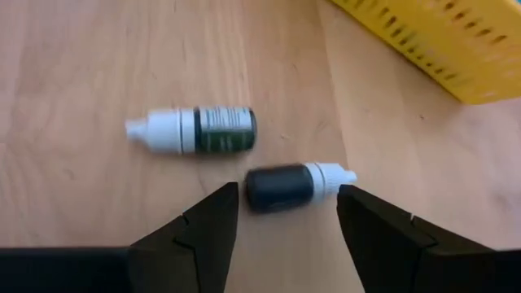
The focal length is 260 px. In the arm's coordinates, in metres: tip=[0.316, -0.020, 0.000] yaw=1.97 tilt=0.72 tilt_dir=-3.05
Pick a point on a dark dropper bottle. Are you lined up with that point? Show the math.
Dark dropper bottle: at (297, 186)
Going straight down, the gripper lands at: (286, 192)
Offset right in the image ≈ 0.000 m
Offset up in the image ≈ 0.000 m
Image right, in the arm's axes = (cos(yaw), sin(yaw)) = (cos(1.97), sin(1.97)) = (-0.389, 0.921)
Image up, in the arm's axes = (-sin(yaw), cos(yaw)) = (-0.921, -0.389)
Move = offset right × image right + offset up × image up = 0.000 × (-0.389, 0.921) + 0.000 × (-0.921, -0.389) = (0.000, 0.000) m
New position = tip + move = (0.316, -0.020) + (0.000, 0.000) = (0.316, -0.020) m
Length of the move = √(0.000² + 0.000²) = 0.000 m
Lined up (within 0.02 m)? 0.000 < 0.02, so yes
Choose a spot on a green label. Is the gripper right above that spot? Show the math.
Green label: at (226, 142)
Going straight down, the gripper lands at: (286, 192)
Offset right in the image ≈ -0.027 m
Offset up in the image ≈ 0.015 m
Image right, in the arm's axes = (cos(yaw), sin(yaw)) = (cos(1.97), sin(1.97)) = (-0.389, 0.921)
Image up, in the arm's axes = (-sin(yaw), cos(yaw)) = (-0.921, -0.389)
Move = offset right × image right + offset up × image up = -0.027 × (-0.389, 0.921) + 0.015 × (-0.921, -0.389) = (-0.003, -0.031) m
New position = tip + move = (0.316, -0.020) + (-0.003, -0.031) = (0.313, -0.051) m
Length of the move = √((-0.003)² + (-0.031)²) = 0.031 m
Lined up (within 0.02 m)? 0.031 ≥ 0.02, so no
